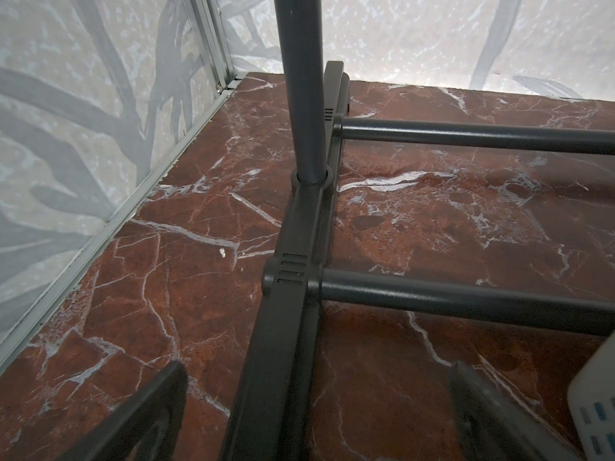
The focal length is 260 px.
For the surface at [551, 173] and the surface at [585, 325], whose distance to the camera is larger?
=> surface at [551, 173]
Which is further off, the surface at [415, 86] or the surface at [103, 429]?
=> surface at [415, 86]
is the surface at [560, 435] nearer to camera compared to the surface at [279, 168]
=> yes
